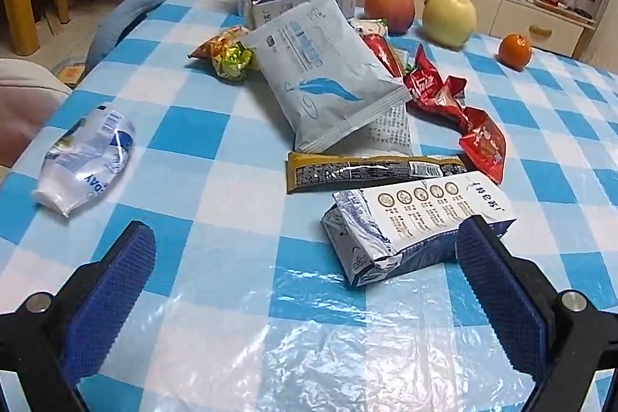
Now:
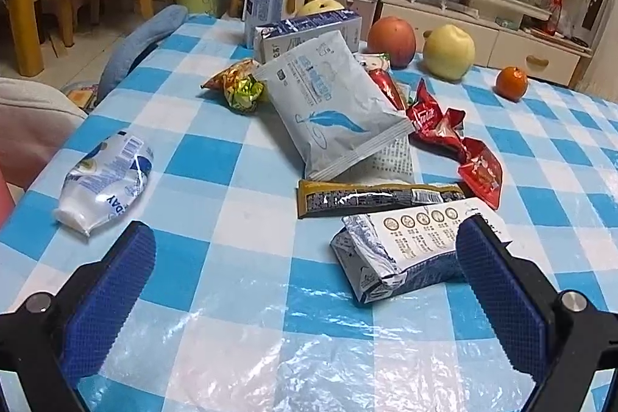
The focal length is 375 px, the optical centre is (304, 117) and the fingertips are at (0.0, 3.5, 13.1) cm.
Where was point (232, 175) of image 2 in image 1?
[218, 148]
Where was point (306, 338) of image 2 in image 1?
[293, 325]
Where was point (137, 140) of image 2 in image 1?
[117, 114]
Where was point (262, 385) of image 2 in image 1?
[246, 376]
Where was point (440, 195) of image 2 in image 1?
[439, 169]
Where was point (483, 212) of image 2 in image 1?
[485, 189]
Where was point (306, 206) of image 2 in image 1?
[295, 181]
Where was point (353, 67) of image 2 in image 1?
[345, 32]
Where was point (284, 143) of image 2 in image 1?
[273, 113]
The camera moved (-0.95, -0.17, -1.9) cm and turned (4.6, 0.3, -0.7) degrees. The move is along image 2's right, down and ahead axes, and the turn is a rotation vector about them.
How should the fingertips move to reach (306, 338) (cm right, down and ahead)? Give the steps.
Match in image 1: (293, 325)
Lens distortion: too large to triangulate
Estimated depth ≈ 19.1 cm
Right of the camera ≈ 0.1 cm
Down from the camera ≈ 12.9 cm
From the fingertips = (right, down, depth) - fingertips = (0.1, 12.9, 19.1) - (0.0, 3.5, 13.1) = (0.1, 9.4, 6.0) cm
If I closed now, would that point be between the fingertips? no
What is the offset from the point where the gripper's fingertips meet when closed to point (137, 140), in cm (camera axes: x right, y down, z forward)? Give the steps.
Match in image 1: (117, 114)
Lens distortion: too large to triangulate
Estimated depth ≈ 26.6 cm
Right of the camera ≈ -12.8 cm
Down from the camera ≈ 1.7 cm
From the fingertips = (right, down, depth) - fingertips = (-12.8, 1.7, 26.6) - (0.0, 3.5, 13.1) = (-12.8, -1.8, 13.5) cm
If I closed now, would that point be between the fingertips? no
